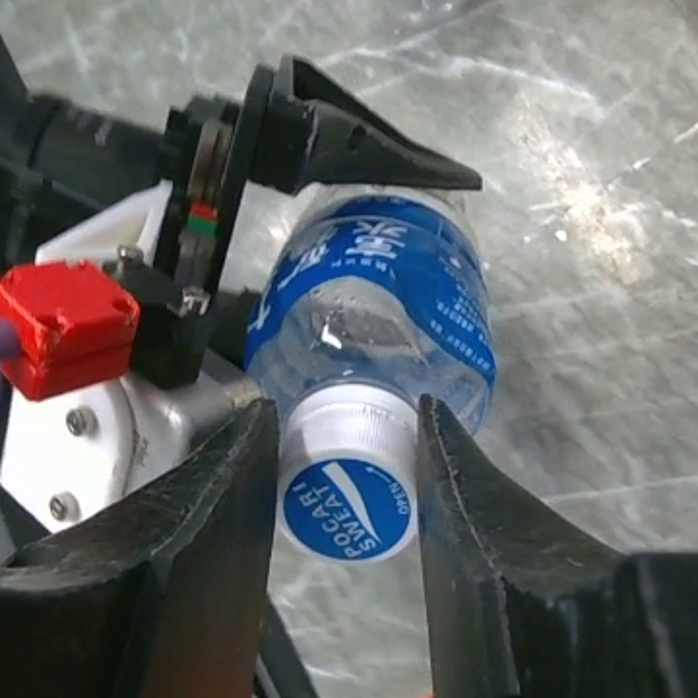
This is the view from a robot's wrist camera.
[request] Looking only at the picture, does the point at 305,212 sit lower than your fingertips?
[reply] no
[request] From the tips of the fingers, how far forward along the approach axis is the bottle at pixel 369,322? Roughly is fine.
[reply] 2 cm
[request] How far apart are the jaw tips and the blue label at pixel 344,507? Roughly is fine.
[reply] 2 cm
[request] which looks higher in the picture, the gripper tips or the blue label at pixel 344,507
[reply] the gripper tips
